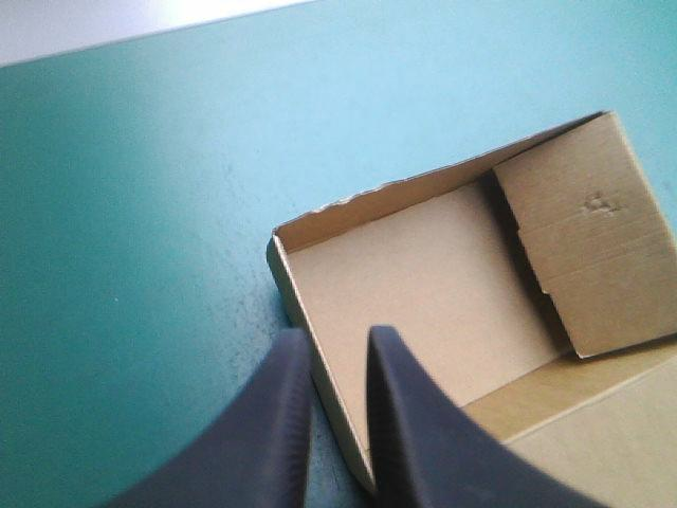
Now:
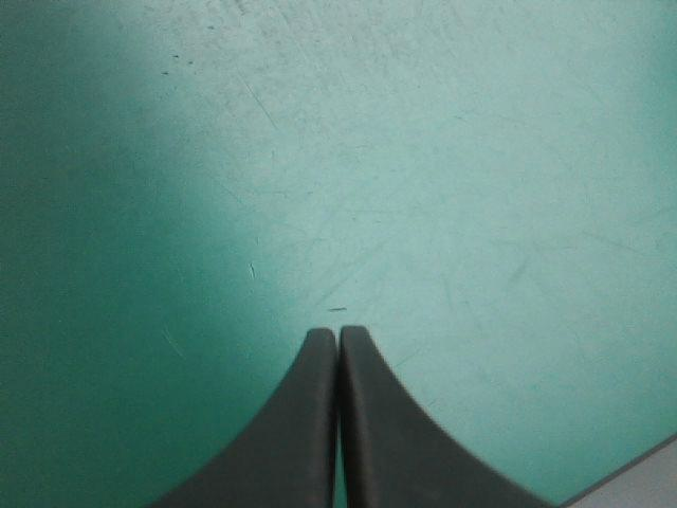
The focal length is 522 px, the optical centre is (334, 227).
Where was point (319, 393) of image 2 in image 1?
on the gripper
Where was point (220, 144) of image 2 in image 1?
out of view
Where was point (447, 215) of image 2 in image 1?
out of view
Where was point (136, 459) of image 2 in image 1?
out of view
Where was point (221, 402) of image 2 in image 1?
out of view
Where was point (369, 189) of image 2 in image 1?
out of view
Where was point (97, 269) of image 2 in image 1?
out of view
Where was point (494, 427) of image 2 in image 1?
out of view
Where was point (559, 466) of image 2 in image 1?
out of view
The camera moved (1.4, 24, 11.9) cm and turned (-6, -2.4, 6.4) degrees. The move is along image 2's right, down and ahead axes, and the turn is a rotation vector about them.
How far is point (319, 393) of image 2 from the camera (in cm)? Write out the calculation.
Match in image 1: it moves with the camera, so can't triangulate
Depth by eye ~ 8.7 cm
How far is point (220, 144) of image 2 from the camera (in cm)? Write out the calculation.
Match in image 1: out of view, so can't triangulate
Depth by eye ~ 29.7 cm
